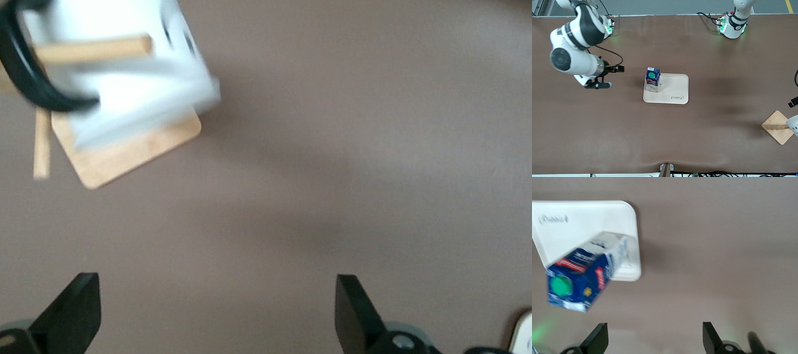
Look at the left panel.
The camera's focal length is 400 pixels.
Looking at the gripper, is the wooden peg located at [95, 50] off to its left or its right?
left

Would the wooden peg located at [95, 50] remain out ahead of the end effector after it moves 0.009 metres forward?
yes

